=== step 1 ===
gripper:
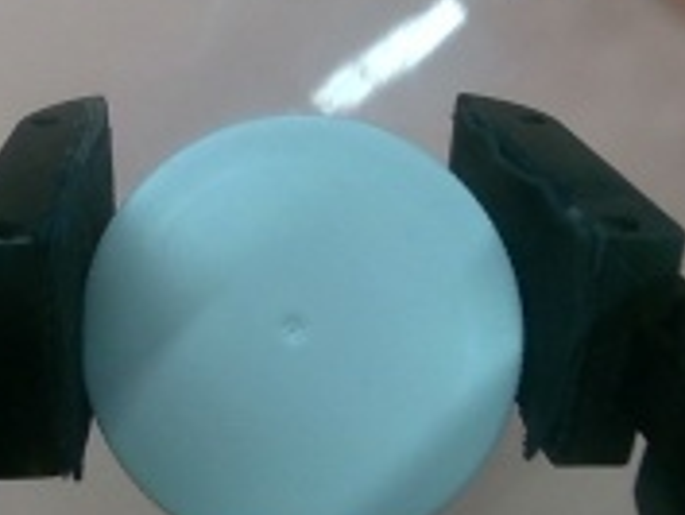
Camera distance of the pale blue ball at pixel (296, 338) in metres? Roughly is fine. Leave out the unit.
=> 0.09
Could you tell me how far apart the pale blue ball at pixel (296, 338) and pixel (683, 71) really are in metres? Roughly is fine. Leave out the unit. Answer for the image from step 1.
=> 0.11
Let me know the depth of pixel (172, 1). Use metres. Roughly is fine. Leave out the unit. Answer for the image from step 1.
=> 0.18
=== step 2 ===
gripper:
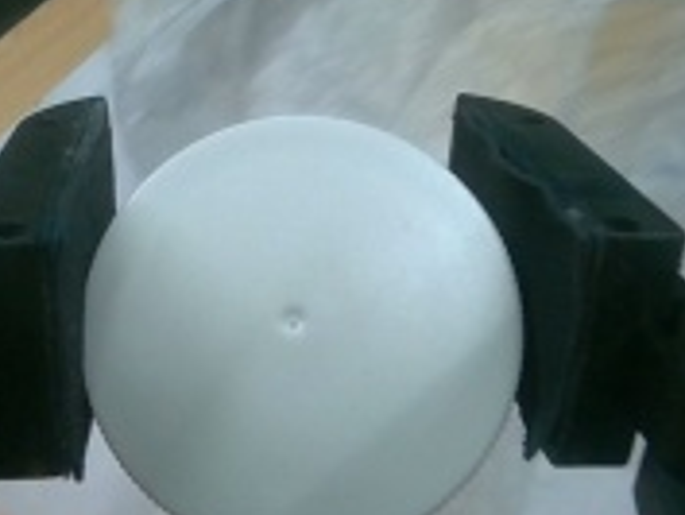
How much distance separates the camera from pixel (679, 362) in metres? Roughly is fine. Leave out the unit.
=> 0.08
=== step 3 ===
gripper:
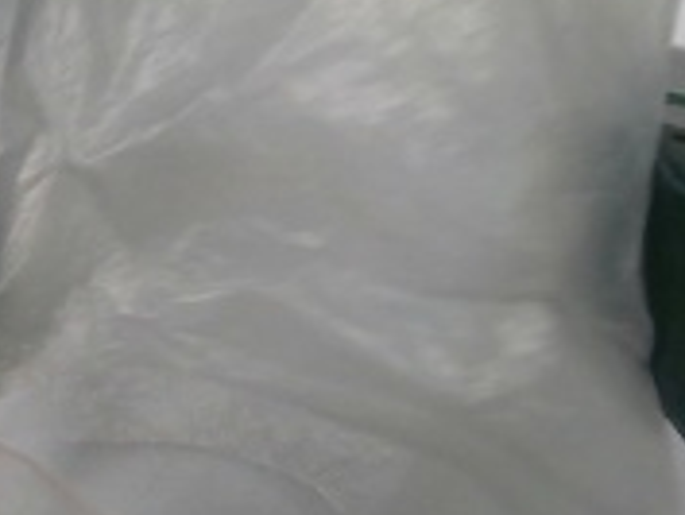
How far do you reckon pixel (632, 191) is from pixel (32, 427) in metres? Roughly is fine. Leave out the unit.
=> 0.14
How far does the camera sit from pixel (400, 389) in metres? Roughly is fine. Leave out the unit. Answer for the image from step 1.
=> 0.09
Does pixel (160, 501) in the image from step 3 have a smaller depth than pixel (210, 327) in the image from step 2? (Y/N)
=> N.
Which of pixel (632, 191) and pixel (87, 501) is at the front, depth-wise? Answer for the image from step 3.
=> pixel (632, 191)
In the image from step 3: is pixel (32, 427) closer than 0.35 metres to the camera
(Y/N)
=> Y.
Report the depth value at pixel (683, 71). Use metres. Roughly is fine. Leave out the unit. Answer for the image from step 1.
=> 0.16
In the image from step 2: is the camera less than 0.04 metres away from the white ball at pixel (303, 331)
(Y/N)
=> N.
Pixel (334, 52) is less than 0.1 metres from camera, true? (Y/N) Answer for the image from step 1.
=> N.
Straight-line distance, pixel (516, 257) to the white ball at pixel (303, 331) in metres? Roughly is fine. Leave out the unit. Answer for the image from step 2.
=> 0.03
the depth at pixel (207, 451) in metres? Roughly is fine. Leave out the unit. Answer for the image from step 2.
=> 0.09
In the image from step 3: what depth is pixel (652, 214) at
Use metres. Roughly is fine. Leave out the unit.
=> 0.10
